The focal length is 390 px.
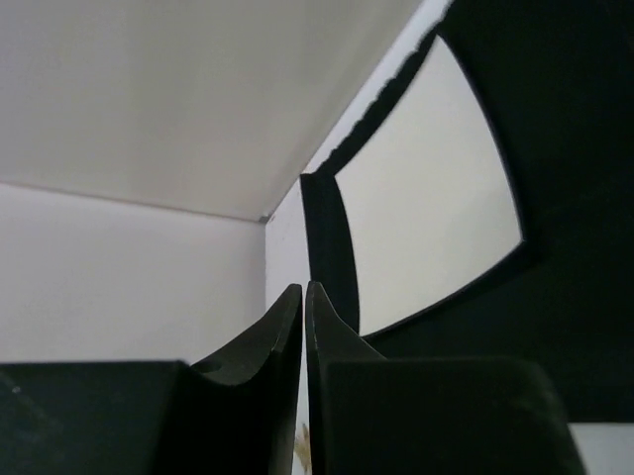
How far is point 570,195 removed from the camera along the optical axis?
9.49 inches

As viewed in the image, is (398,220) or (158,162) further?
(158,162)

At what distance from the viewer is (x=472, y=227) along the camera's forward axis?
0.296 m

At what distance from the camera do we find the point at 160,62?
1.659 feet

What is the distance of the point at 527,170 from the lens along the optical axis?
271 mm

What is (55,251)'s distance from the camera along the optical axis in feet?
2.425

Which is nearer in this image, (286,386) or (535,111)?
(286,386)

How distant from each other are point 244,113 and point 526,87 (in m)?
0.426

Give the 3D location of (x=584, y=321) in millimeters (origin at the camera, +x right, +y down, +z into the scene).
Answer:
(154, 47, 224)

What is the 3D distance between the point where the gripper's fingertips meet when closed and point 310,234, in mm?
416

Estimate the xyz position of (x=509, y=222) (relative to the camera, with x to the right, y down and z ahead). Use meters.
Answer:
(0.127, -0.012, 0.260)

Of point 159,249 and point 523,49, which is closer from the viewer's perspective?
point 523,49

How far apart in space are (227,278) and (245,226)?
0.463 ft

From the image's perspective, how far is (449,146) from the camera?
13.21 inches

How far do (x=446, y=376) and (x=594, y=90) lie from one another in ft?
0.907

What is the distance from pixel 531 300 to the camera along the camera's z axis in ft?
0.843

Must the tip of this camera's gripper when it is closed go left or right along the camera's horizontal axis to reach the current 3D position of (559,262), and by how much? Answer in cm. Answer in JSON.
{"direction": "right", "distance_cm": 15.5}

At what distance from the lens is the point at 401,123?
40.7 centimetres

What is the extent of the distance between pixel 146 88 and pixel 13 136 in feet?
0.844

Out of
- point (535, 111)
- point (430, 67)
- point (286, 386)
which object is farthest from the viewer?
point (430, 67)

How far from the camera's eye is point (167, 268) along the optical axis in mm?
826

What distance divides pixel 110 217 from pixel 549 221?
808 millimetres

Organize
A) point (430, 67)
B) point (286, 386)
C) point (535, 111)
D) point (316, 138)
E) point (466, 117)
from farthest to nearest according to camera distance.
point (316, 138)
point (430, 67)
point (466, 117)
point (535, 111)
point (286, 386)

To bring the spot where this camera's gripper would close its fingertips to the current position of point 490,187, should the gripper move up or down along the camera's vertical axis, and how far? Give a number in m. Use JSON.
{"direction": "up", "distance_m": 0.058}

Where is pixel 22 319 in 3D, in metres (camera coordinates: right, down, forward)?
(-0.518, 0.138, 0.676)

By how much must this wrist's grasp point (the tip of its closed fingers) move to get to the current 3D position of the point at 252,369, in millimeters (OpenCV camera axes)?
(-7, 4, -80)

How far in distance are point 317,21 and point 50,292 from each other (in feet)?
2.150
